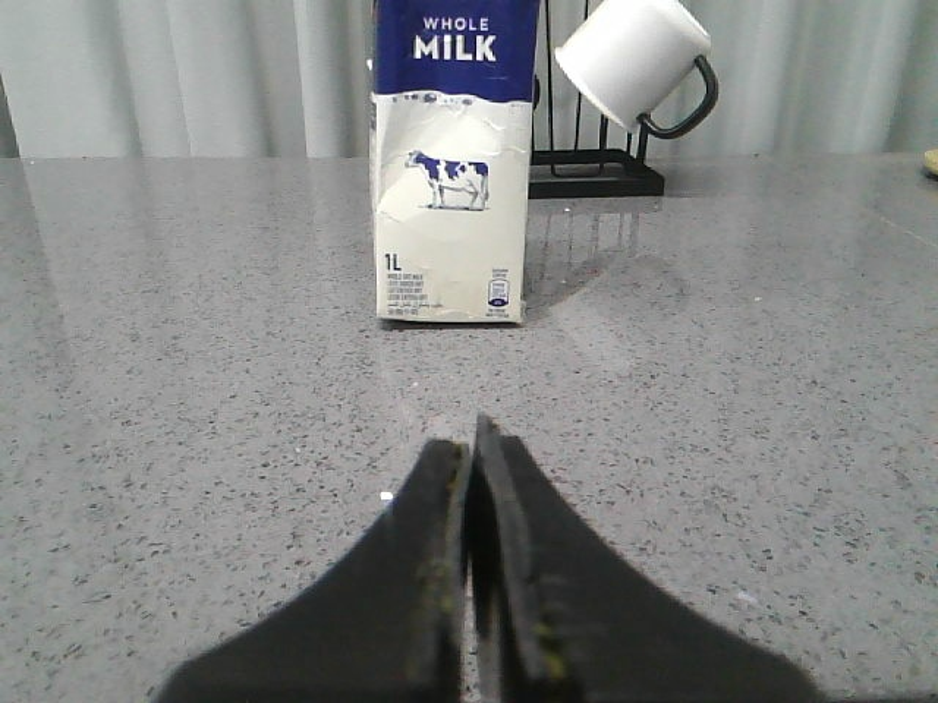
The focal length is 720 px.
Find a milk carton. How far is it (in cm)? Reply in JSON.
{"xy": [455, 59], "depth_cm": 31.5}
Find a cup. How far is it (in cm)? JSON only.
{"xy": [630, 54], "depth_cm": 52.8}
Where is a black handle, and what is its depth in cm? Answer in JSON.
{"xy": [666, 132], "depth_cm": 56.2}
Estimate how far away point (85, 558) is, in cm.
21.7
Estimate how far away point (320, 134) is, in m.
0.743
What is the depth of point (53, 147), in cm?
73.7
